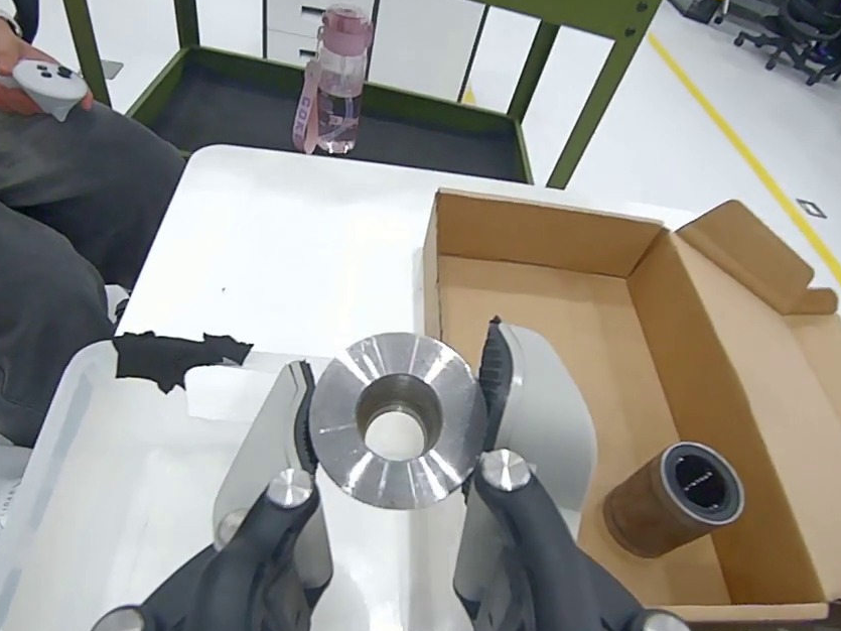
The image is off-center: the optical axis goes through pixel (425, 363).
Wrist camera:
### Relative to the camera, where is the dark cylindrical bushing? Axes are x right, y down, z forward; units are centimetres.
17.0, 7.8, 29.3

